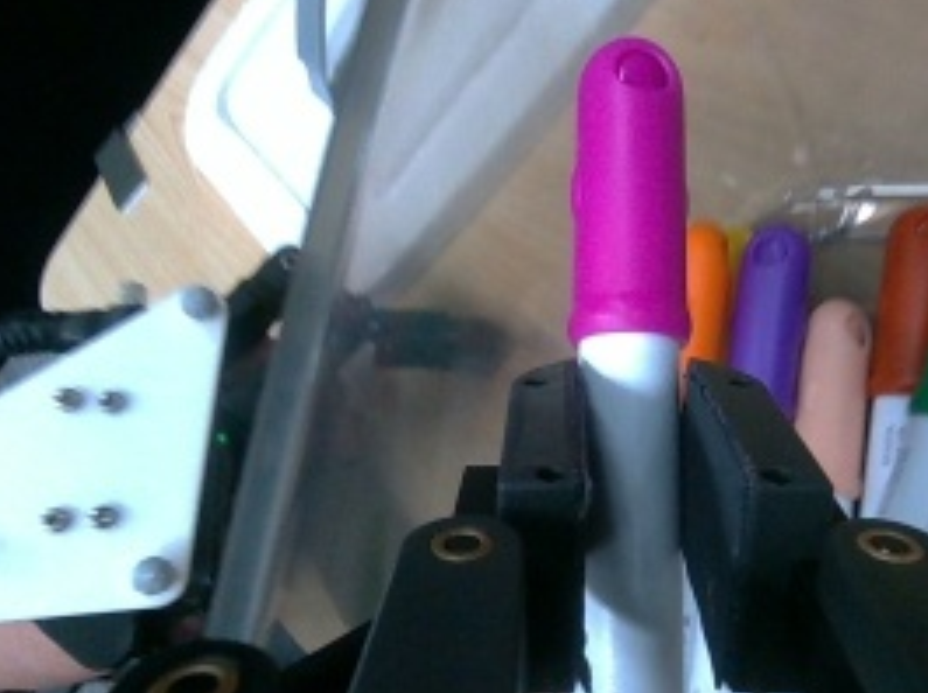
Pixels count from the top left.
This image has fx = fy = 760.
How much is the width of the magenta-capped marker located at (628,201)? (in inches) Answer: 0.6
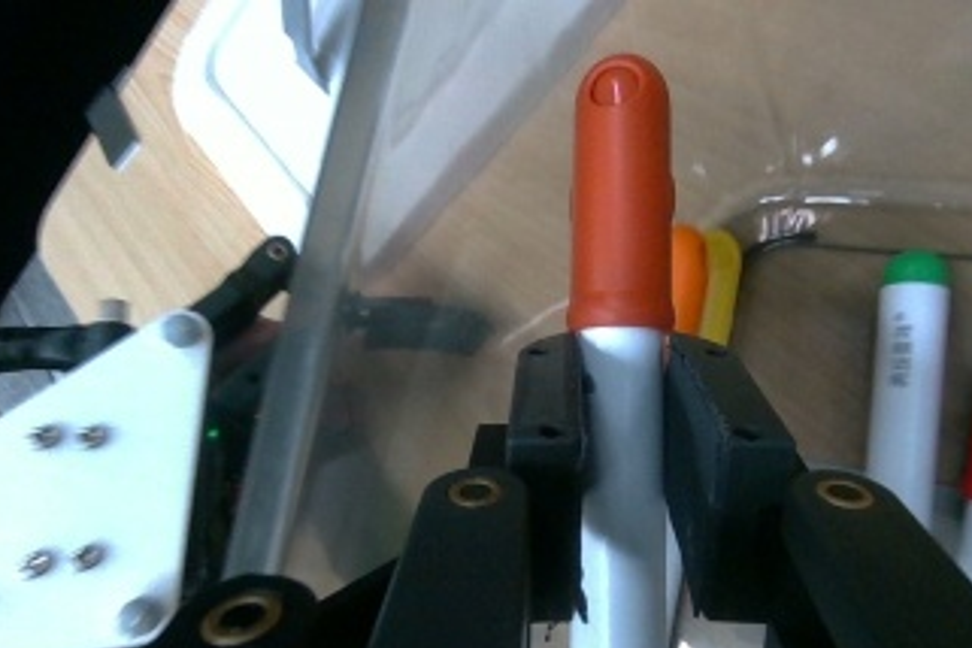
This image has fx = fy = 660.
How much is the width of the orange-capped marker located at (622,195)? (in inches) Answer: 0.7
